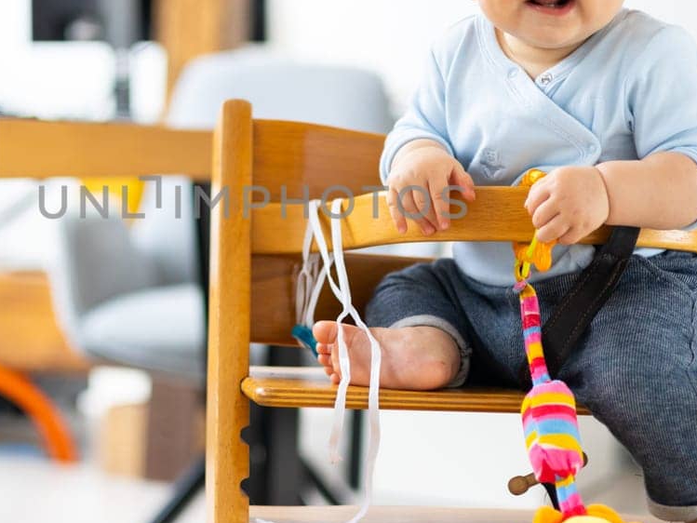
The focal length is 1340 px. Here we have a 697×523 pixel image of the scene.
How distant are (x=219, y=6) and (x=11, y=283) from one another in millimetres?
843

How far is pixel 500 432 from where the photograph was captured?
2363 millimetres

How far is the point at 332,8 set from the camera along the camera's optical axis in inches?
152

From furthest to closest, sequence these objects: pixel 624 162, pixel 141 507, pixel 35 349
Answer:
pixel 35 349, pixel 141 507, pixel 624 162

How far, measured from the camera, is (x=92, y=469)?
8.69 feet

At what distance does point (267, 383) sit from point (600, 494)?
160cm

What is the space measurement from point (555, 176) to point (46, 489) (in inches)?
71.2

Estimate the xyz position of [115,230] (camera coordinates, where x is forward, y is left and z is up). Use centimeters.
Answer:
(229, 40, 5)

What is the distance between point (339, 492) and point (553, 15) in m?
1.64

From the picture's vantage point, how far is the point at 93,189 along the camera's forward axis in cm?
282

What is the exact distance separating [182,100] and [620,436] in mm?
1426

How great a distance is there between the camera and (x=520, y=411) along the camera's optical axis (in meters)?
0.88

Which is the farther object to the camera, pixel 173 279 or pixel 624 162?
pixel 173 279

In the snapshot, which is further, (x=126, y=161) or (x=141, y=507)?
(x=141, y=507)

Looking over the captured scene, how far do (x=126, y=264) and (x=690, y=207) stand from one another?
1521mm

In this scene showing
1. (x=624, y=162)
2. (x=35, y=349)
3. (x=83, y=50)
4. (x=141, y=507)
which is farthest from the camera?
(x=83, y=50)

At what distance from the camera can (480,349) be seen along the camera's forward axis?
1000mm

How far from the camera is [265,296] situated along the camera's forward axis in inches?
41.2

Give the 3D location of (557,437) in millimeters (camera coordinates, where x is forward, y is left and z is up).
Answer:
(813, -124, -104)

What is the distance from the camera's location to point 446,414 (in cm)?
243

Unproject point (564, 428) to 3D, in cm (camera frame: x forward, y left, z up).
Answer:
(82, -13, -10)

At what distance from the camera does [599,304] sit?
0.90 metres

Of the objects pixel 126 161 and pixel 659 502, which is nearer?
pixel 659 502
